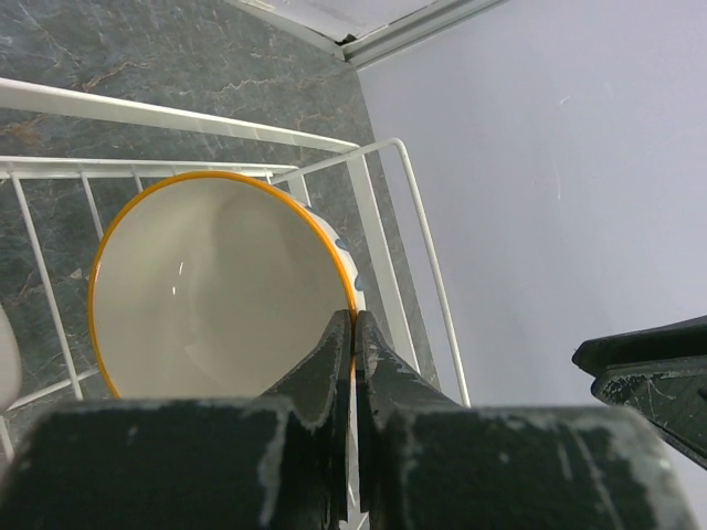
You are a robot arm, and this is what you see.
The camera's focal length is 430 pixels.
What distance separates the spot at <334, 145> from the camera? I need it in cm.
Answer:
27.6 centimetres
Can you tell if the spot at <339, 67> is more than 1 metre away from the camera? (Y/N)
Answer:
N
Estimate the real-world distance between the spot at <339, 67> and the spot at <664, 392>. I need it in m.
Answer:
0.534 metres
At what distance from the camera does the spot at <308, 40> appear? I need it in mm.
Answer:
532 millimetres
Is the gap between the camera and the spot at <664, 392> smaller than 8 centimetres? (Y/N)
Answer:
N
